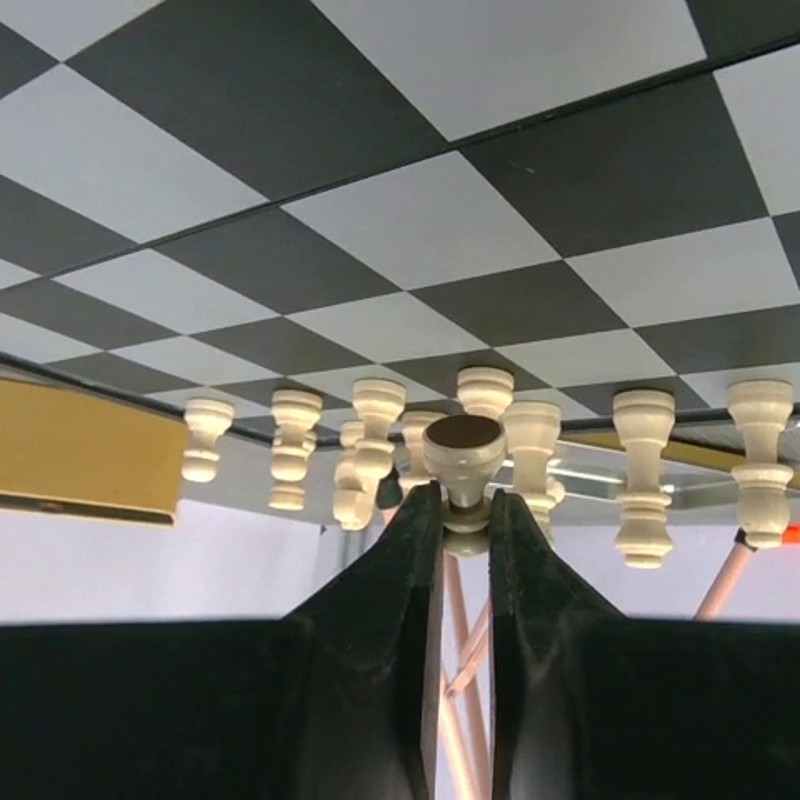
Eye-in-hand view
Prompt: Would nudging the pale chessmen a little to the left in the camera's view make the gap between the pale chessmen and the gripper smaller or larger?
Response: smaller

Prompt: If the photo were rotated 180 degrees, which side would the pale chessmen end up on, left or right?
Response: left

